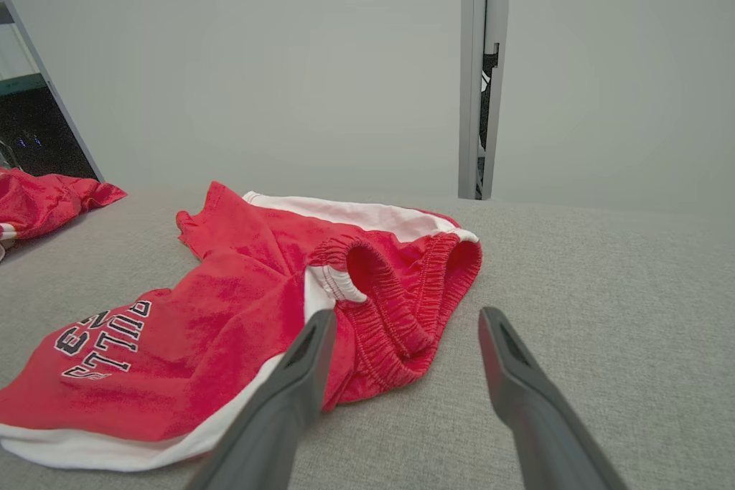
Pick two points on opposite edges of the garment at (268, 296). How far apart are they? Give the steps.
Real span: about 30.3 cm
Endpoints: (12, 382), (467, 231)
Span in pixels = sqrt((467 - 12)^2 + (382 - 231)^2) = 479 px
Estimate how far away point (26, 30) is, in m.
0.736
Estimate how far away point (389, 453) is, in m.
0.170
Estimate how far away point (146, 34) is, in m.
0.687
